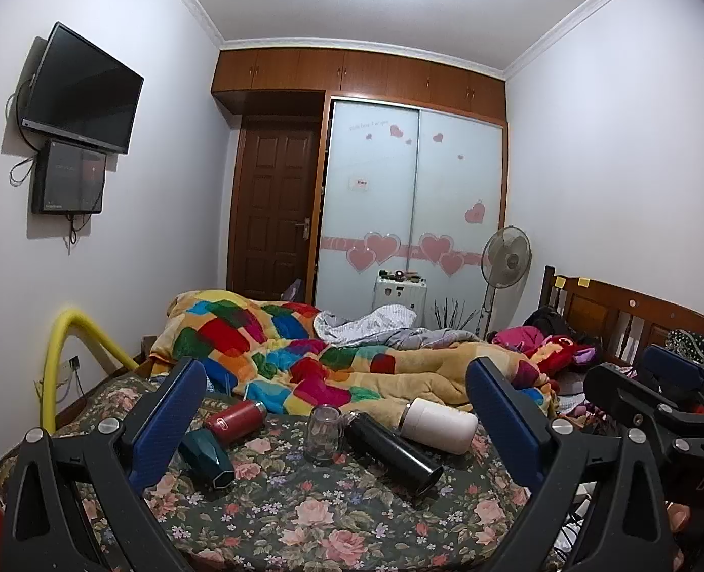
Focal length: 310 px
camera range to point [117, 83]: 908 millimetres
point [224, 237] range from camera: 2935 millimetres
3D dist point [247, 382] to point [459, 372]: 625 millimetres
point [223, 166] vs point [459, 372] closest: point [459, 372]
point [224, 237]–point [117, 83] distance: 2087 millimetres
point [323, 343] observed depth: 1127 millimetres
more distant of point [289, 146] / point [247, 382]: point [289, 146]
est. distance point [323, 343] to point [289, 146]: 2345 millimetres
